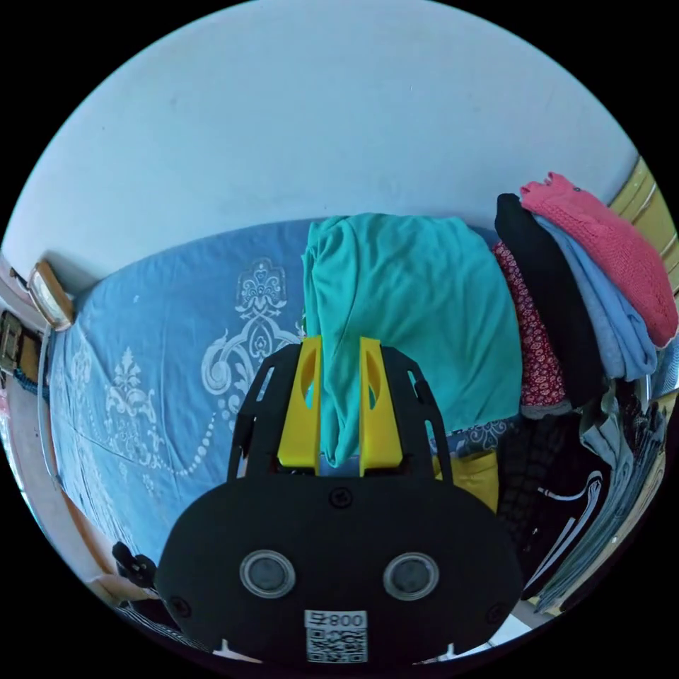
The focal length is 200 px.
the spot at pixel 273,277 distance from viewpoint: 40.2 centimeters
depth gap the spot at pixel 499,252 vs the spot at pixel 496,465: 8.9 centimeters
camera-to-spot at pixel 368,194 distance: 39.7 centimeters
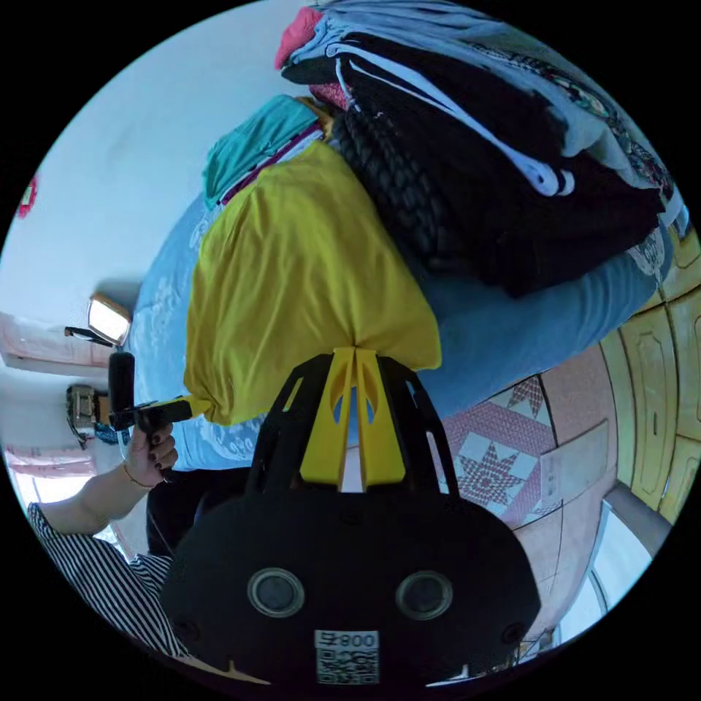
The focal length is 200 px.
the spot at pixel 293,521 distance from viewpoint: 4.2 centimeters
